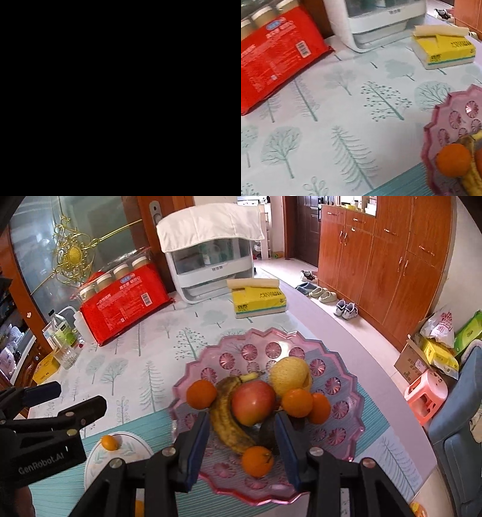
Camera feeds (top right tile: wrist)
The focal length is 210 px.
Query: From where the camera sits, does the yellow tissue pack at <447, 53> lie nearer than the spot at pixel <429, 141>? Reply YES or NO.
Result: NO.
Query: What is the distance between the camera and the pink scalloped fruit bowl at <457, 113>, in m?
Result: 0.309 metres.
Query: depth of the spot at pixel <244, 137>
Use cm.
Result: 41.8 centimetres.
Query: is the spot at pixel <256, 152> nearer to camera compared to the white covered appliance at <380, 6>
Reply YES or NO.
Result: YES.
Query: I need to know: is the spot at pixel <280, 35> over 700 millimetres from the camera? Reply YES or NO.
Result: NO.
